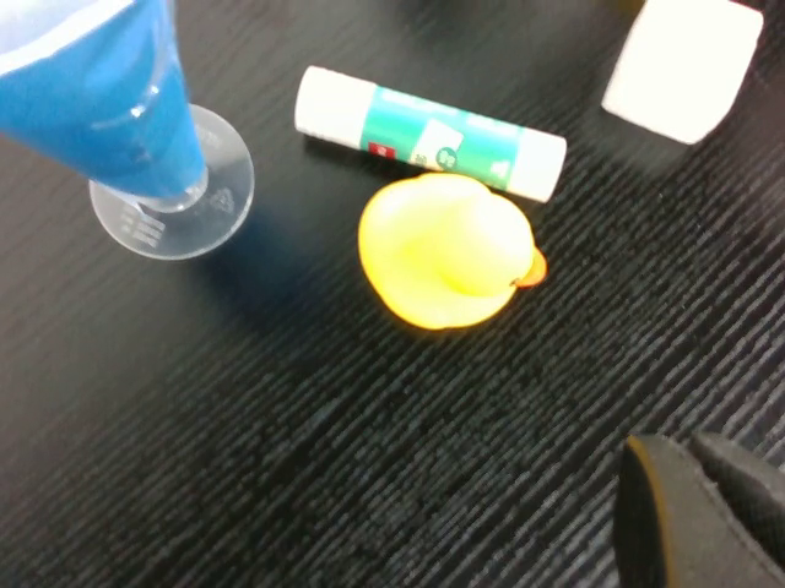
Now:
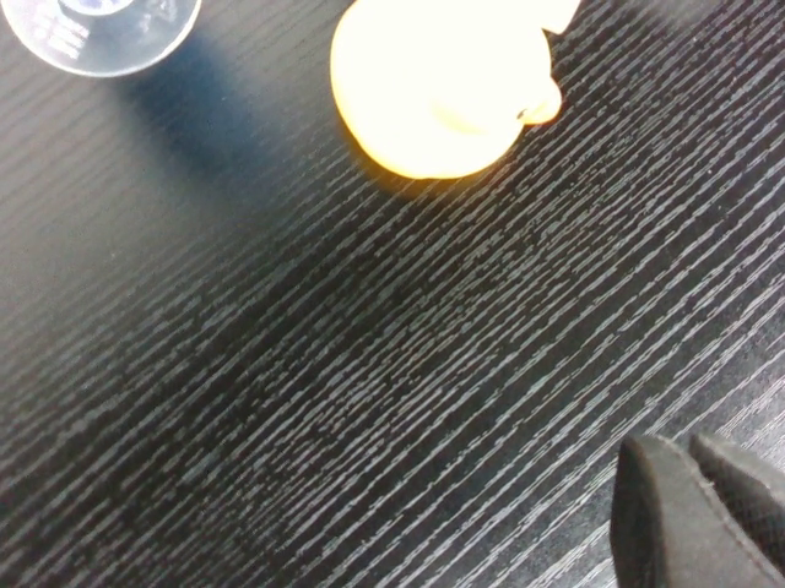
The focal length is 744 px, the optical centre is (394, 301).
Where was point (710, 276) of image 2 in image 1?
[692, 397]
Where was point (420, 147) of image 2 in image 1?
[435, 305]
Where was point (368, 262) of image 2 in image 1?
[398, 398]
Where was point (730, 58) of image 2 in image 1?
[693, 209]
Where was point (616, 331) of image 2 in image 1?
[614, 449]
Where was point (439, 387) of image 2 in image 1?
[464, 505]
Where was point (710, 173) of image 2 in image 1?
[684, 308]
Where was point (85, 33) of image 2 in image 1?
[162, 227]
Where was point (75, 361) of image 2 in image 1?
[158, 497]
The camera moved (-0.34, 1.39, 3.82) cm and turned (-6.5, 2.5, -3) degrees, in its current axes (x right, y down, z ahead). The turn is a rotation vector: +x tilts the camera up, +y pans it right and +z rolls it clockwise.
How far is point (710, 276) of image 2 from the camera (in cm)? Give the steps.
In image 1: (692, 397)
Lens distortion: small
Corrected for the turn = (692, 397) rotated by (6.5, -2.5, 3) degrees = (649, 325)
Shift in x = 649 − 710 = -61 px
Pixels from centre = 649 − 394 = 255 px
Depth = (focal length × move right − pixels from centre × move ahead) ÷ shift = (744 × (-0.34) − 255 × 3.82) ÷ (-61) = (-252.96 − 974.1) ÷ (-61) = -1227.06 ÷ (-61) = 20.1 cm
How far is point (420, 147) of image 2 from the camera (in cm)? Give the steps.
In image 1: (435, 305)
Lens distortion: small
Corrected for the turn = (435, 305) rotated by (6.5, -2.5, 3) degrees = (405, 222)
Shift in y = 222 − 147 = 75 px
Pixels from centre = 222 − 301 = -79 px
Depth = (focal length × move down − pixels from centre × move ahead) ÷ shift = (744 × 1.39 − (-79) × 3.82) ÷ 75 = (1034.16 − (-301.78)) ÷ 75 = 1335.94 ÷ 75 = 17.8 cm
